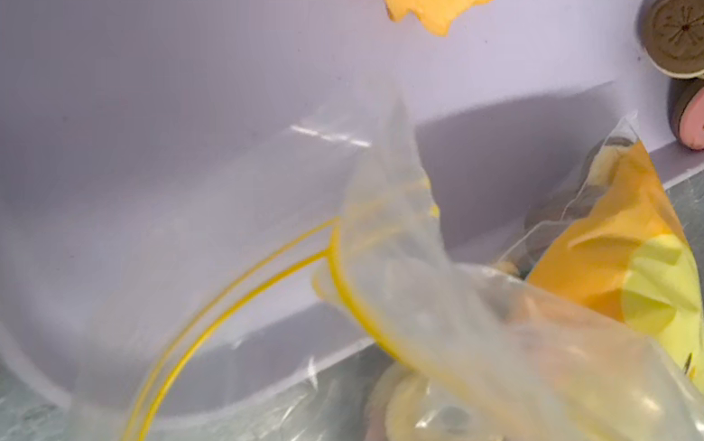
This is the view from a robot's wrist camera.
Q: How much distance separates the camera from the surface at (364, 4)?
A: I'd estimate 16.3 cm.
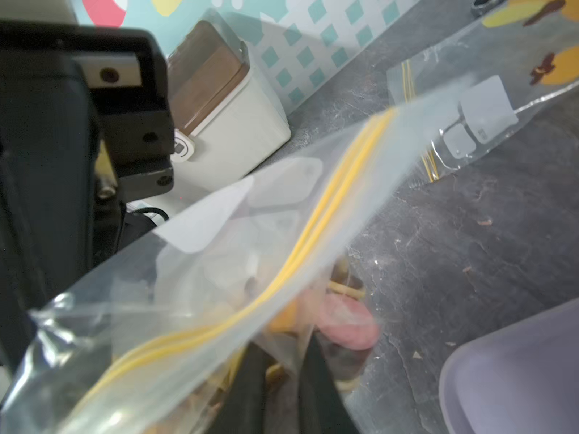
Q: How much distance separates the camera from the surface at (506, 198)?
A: I'd estimate 20.4 cm.
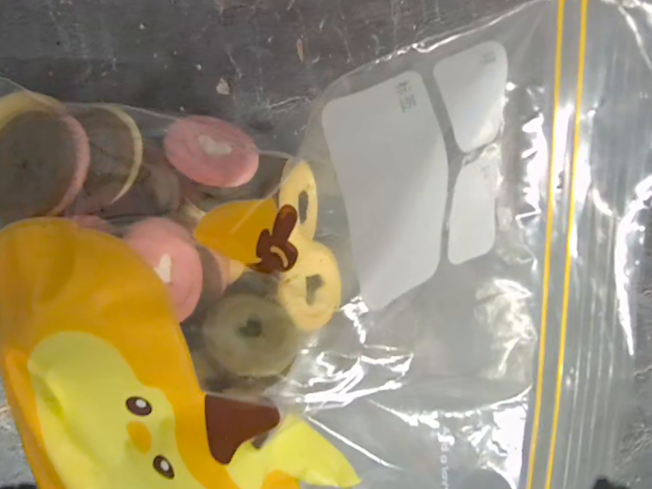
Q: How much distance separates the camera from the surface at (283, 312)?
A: I'd estimate 16.2 cm.
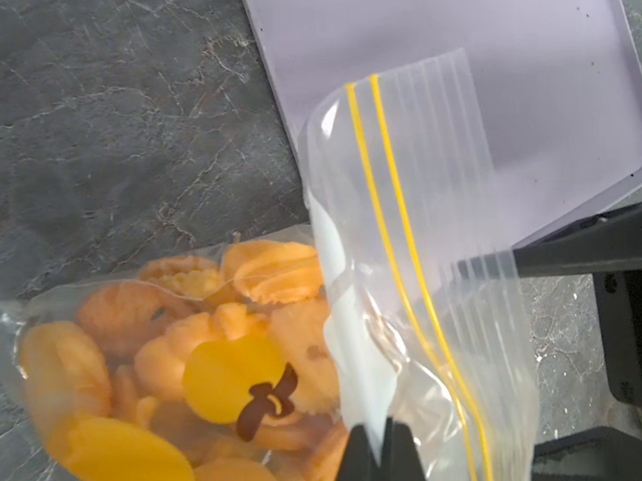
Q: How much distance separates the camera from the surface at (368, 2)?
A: I'd estimate 27.9 cm.
